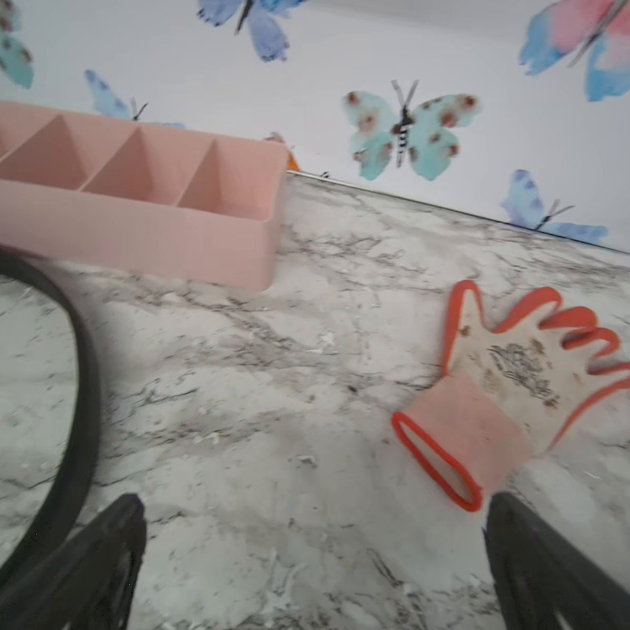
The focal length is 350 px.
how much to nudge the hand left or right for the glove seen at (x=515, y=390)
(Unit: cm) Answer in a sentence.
Compared with the fingertips, the glove seen at (x=515, y=390) sits off to the side by 15.0 centimetres right.
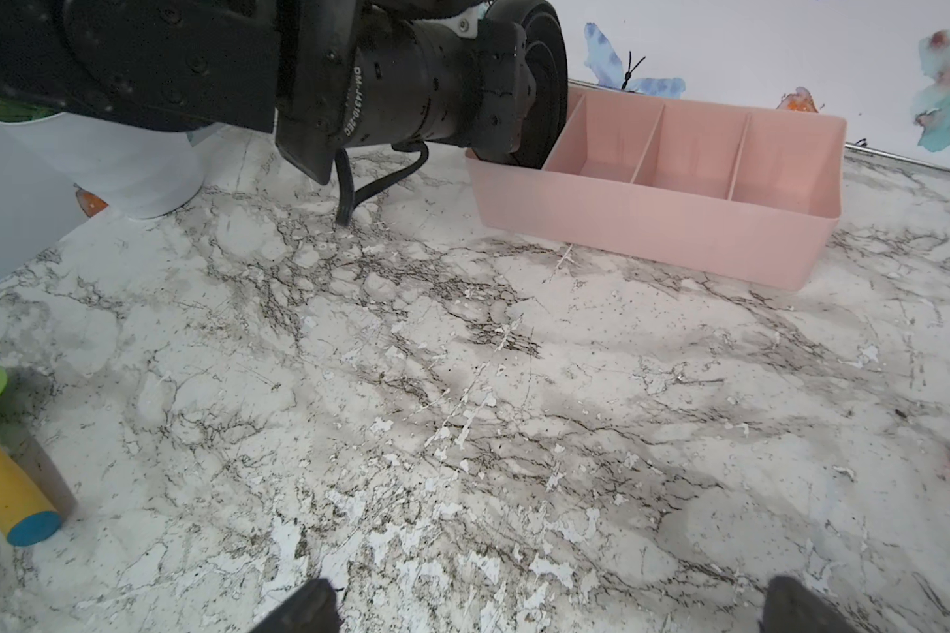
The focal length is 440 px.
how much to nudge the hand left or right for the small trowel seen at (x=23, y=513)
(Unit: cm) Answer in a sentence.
Compared with the fingertips, the small trowel seen at (x=23, y=513) sits off to the side by 34.1 centimetres left.
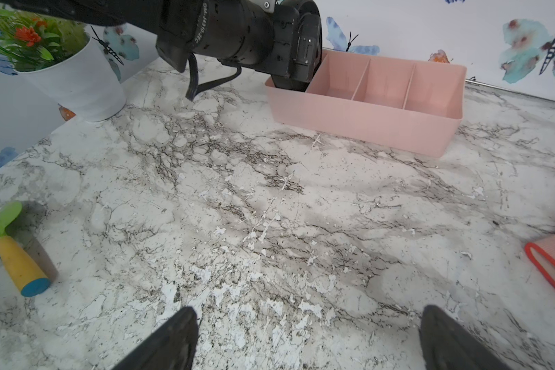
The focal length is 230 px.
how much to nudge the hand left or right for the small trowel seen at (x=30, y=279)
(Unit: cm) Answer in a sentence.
Compared with the fingertips, the small trowel seen at (x=30, y=279) sits off to the side by 34.0 centimetres left.
